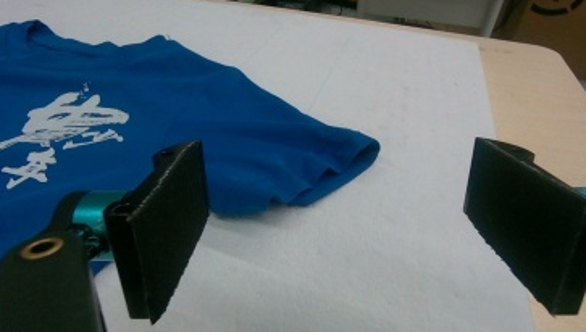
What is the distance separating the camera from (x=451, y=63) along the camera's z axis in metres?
0.31

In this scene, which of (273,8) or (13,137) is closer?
(13,137)

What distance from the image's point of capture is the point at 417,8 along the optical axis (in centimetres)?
167.3

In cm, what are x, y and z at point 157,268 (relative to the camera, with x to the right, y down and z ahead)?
(-2.9, 2.2, 7.6)

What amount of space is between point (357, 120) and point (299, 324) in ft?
0.47

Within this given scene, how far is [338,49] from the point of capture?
325 millimetres

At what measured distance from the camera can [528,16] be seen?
170.0cm

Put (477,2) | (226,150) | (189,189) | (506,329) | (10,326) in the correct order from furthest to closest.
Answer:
(477,2) > (226,150) > (506,329) > (189,189) > (10,326)

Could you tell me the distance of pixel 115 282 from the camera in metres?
0.14

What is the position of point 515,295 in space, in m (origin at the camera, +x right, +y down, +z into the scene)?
(0.089, 0.052, 0.137)

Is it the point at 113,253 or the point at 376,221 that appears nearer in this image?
the point at 113,253

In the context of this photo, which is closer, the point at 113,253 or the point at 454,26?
the point at 113,253

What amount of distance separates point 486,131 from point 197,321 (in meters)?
0.21

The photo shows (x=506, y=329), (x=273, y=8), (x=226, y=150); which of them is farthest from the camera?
(x=273, y=8)

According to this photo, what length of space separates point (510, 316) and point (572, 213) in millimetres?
84

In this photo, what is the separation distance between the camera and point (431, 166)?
0.20 meters

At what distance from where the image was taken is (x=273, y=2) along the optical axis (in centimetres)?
163.3

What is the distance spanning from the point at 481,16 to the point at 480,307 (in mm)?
1833

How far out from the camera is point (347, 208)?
173 millimetres

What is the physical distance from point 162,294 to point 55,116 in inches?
7.79

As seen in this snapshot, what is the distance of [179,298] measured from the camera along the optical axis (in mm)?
135

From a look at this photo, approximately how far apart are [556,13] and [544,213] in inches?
84.87

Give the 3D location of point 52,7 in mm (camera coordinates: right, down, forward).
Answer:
(-268, -178, 393)
